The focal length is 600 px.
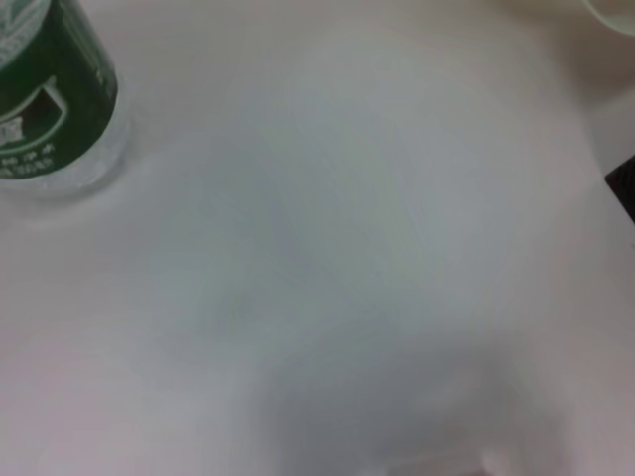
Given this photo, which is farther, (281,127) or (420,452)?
(281,127)

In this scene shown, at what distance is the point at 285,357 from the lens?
205mm

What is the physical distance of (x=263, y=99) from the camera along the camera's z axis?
0.229 m

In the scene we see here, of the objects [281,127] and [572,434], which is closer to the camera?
[572,434]

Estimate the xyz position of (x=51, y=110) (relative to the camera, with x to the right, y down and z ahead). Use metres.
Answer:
(-0.074, -0.035, 0.164)

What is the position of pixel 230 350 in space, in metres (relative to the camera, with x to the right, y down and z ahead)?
(-0.032, 0.038, 0.205)

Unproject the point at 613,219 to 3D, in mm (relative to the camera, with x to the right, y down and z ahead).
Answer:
(107, -7, 223)

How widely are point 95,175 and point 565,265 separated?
6.62 inches

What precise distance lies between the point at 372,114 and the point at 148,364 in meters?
0.122

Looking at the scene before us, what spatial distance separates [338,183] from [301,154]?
0.060 feet

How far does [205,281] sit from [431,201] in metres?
0.087

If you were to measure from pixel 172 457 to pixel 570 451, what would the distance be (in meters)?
0.131

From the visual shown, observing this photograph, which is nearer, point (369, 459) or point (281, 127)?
point (369, 459)

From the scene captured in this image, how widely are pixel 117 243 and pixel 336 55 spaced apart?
4.30 inches

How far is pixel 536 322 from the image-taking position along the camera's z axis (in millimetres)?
212

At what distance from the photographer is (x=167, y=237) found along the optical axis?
214 millimetres

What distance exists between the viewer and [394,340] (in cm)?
20.9

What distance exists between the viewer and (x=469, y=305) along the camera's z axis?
0.698 ft

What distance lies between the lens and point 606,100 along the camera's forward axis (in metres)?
0.236

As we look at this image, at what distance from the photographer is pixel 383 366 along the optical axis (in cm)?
20.6

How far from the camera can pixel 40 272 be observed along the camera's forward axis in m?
0.209
